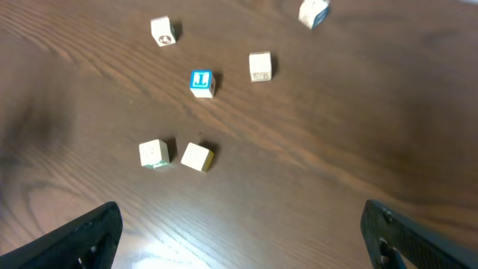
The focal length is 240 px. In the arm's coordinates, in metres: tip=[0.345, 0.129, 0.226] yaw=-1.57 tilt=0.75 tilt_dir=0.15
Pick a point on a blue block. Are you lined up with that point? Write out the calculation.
Blue block: at (202, 75)
Going straight down, the gripper lands at: (262, 215)
Error right in the image ≈ -0.081 m
Error up in the image ≈ 0.191 m
Image right, in the arm's axes = (cos(yaw), sin(yaw)) = (cos(-1.57), sin(-1.57)) = (0.001, -1.000)
Image up, in the arm's axes = (-sin(yaw), cos(yaw)) = (1.000, 0.001)
Move = error right × image right + error up × image up = -0.081 × (0.001, -1.000) + 0.191 × (1.000, 0.001) = (0.191, 0.081) m
Goal = tip + move = (0.345, 0.129) + (0.191, 0.081) = (0.536, 0.210) m
Length of the move = √(0.191² + 0.081²) = 0.207 m
Lined up (within 0.02 m)? 0.207 ≥ 0.02, so no
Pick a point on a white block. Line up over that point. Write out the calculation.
White block: at (259, 59)
Going straight down, the gripper lands at: (262, 215)
Error right in the image ≈ 0.002 m
Error up in the image ≈ 0.212 m
Image right, in the arm's axes = (cos(yaw), sin(yaw)) = (cos(-1.57), sin(-1.57)) = (0.001, -1.000)
Image up, in the arm's axes = (-sin(yaw), cos(yaw)) = (1.000, 0.001)
Move = error right × image right + error up × image up = 0.002 × (0.001, -1.000) + 0.212 × (1.000, 0.001) = (0.212, -0.002) m
Goal = tip + move = (0.345, 0.129) + (0.212, -0.002) = (0.557, 0.127) m
Length of the move = √(0.212² + (-0.002)²) = 0.212 m
Already lined up (within 0.02 m)? 0.212 ≥ 0.02, so no
